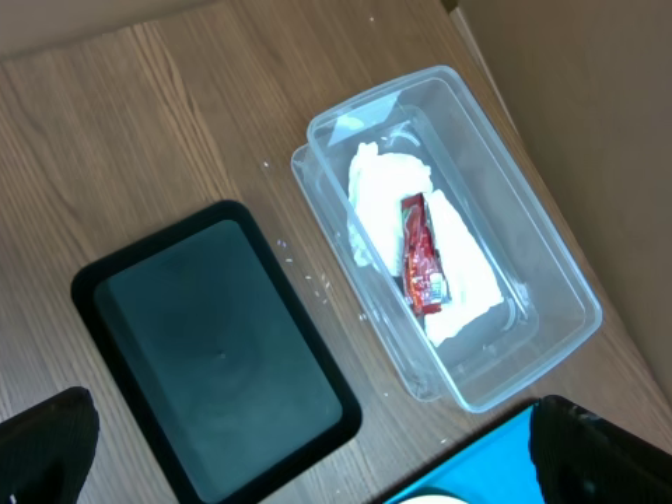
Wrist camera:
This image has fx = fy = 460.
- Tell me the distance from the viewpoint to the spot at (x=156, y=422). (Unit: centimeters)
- Looks like 43.1 cm.
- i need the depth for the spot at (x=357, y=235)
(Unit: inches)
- The depth is 19.5 in.
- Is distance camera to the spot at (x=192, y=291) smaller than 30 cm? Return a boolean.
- false
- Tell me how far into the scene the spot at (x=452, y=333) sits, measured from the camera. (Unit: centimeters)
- Roughly 52.7 cm.
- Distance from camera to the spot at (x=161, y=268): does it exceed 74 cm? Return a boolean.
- false
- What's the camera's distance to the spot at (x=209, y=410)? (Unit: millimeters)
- Maybe 446 mm.
